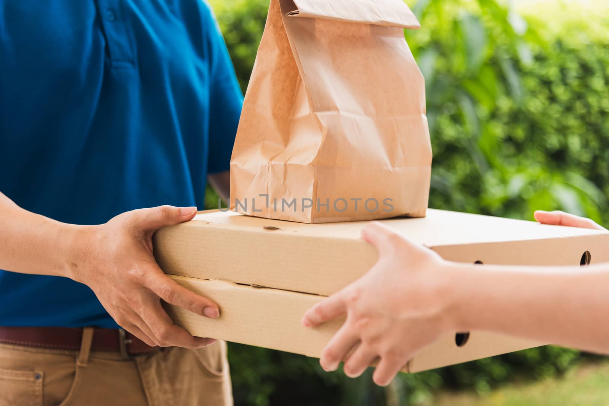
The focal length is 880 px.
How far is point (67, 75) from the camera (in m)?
1.13
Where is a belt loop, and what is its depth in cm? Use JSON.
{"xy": [85, 346], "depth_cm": 114.8}
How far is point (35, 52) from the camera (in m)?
1.11
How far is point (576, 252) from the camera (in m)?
0.97
